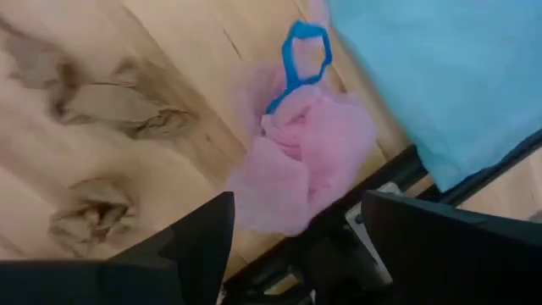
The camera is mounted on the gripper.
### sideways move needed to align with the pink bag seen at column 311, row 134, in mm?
From here, 17 mm right.

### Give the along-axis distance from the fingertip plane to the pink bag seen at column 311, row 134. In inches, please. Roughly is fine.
Approx. 4 in.

